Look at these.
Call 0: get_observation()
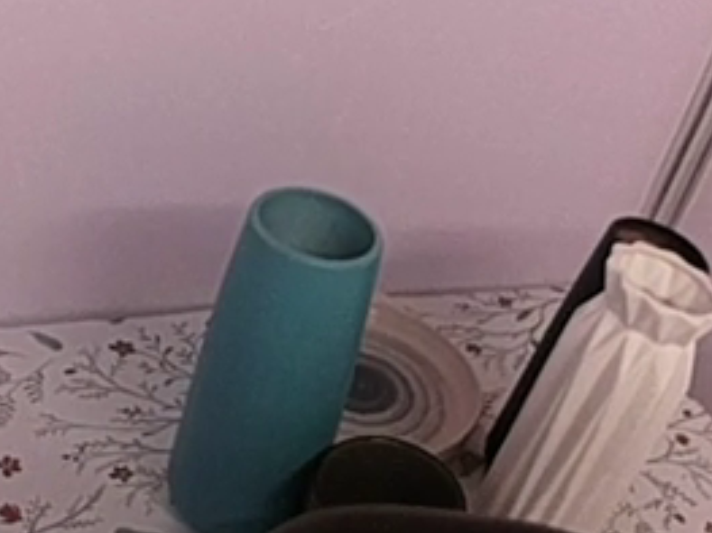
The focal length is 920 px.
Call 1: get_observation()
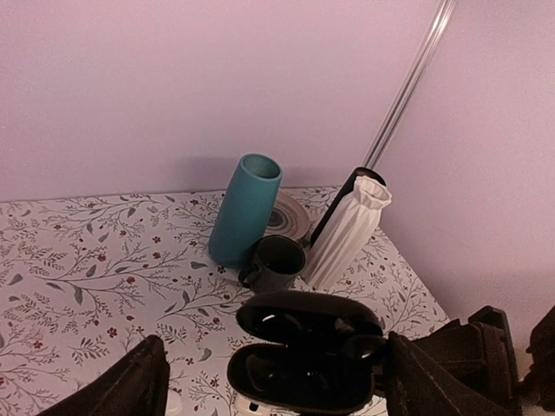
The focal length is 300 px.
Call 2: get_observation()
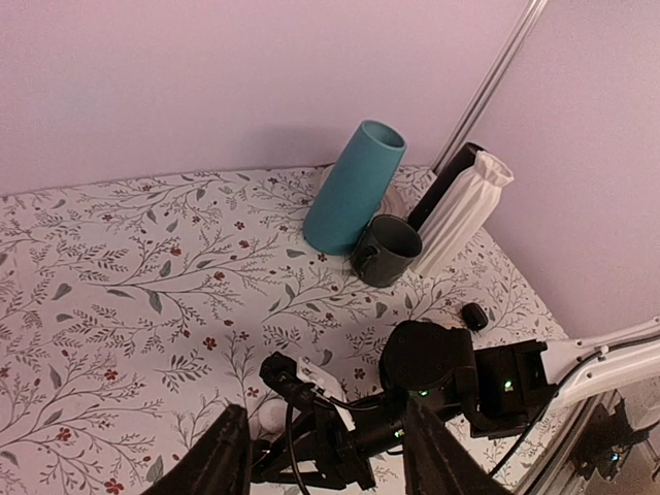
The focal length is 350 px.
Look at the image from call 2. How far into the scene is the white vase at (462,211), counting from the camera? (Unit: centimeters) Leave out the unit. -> 52.2
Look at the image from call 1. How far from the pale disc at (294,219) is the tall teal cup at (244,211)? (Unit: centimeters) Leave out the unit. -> 26.1
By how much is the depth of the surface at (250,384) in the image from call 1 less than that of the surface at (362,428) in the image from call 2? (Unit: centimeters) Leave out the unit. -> 18.0
